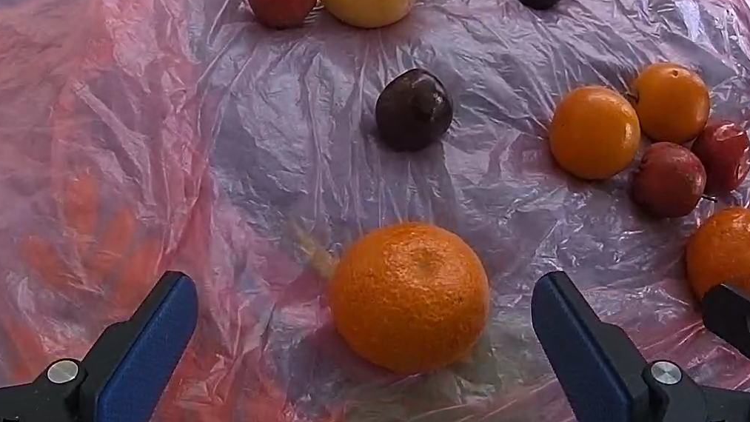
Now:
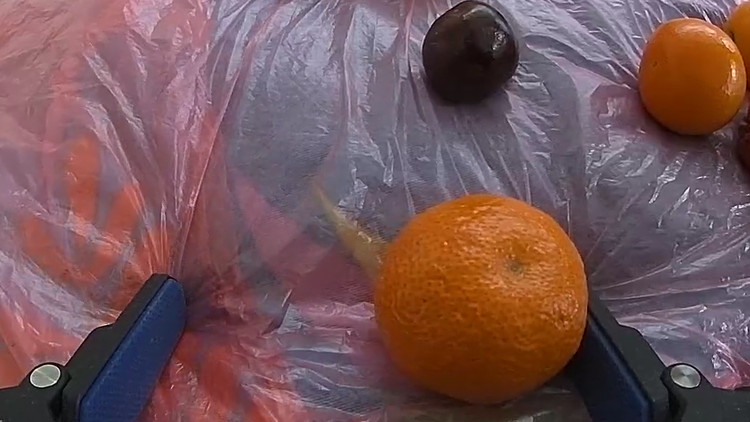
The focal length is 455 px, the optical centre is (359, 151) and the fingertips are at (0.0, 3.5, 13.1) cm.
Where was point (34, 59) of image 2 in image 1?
[31, 92]
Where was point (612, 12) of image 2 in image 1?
[536, 72]
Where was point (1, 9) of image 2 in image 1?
out of view
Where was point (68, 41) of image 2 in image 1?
[64, 76]
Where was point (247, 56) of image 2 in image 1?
[229, 102]
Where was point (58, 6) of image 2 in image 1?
[50, 39]
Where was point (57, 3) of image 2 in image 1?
[48, 36]
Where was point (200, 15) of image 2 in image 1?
[185, 62]
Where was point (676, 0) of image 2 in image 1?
[594, 59]
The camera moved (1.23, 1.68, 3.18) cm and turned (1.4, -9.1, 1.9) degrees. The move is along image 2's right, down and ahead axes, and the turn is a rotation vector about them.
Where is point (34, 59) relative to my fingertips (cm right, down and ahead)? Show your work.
Same point in image 1: (31, 92)
Lens distortion: significant, but it mostly cancels in the depth
With the camera's turn undone = (31, 92) rotated by (-1.4, 9.1, -1.9) degrees = (130, 117)
Parallax in x = 130 - 34 = 96 px
Pixels from centre = 130 - 359 = -229 px
Depth = (focal length * move right - pixels from centre * move ahead) / parallax = (455 * 1.23 - (-229) * 3.18) / 96 = (559.65 - (-728.22)) / 96 = 1287.87 / 96 = 13.4 cm
Right of the camera: about -12.0 cm
Down from the camera: about -3.4 cm
Offset = (right, down, depth) - fingertips = (-12.0, -3.4, 13.4) - (0.0, 3.5, 13.1) = (-12.0, -6.9, 0.3) cm
Is that point where the fingertips would close? no
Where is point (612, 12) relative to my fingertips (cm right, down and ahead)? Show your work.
Same point in image 1: (536, 72)
Lens distortion: too large to triangulate
Depth: about 14.6 cm
Right of the camera: about 9.5 cm
Down from the camera: about -5.2 cm
Offset = (right, down, depth) - fingertips = (9.5, -5.2, 14.6) - (0.0, 3.5, 13.1) = (9.5, -8.7, 1.5) cm
Is that point where the fingertips would close? no
